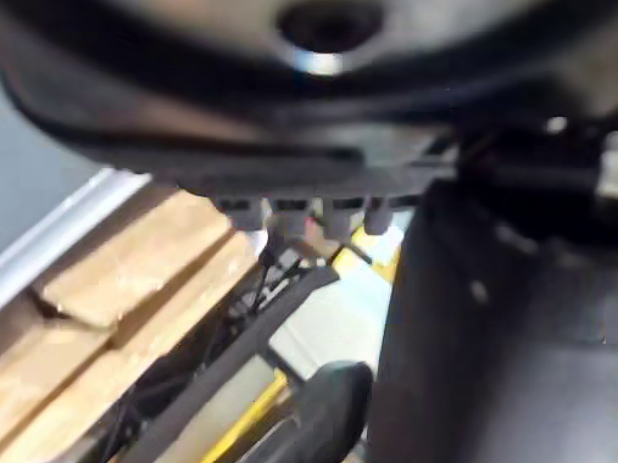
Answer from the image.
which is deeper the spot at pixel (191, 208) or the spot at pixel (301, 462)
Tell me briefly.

The more distant is the spot at pixel (191, 208).

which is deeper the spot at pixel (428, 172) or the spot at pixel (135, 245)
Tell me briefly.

The more distant is the spot at pixel (135, 245).

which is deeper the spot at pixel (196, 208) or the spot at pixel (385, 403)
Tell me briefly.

The more distant is the spot at pixel (196, 208).

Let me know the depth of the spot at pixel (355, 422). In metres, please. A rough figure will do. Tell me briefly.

Roughly 0.10 meters.

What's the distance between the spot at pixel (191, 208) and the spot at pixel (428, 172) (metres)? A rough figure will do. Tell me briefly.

Somewhere around 0.39 meters.

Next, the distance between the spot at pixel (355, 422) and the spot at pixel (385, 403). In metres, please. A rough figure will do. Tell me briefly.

Roughly 0.04 meters.

